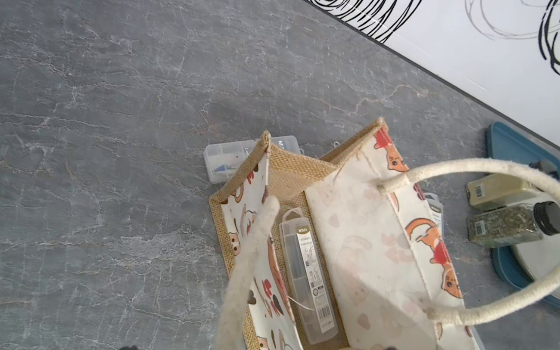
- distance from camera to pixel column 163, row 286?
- About 27.9 centimeters.
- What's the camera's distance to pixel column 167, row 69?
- About 36.4 centimeters.
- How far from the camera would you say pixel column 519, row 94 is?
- About 64.7 centimeters.
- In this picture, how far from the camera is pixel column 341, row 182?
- About 32.6 centimeters.
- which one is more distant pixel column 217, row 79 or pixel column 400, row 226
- Pixel column 217, row 79.
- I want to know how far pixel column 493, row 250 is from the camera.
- About 48.9 centimeters.
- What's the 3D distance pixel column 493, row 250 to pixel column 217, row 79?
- About 49.7 centimeters.
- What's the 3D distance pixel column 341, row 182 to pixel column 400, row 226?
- About 7.4 centimeters.
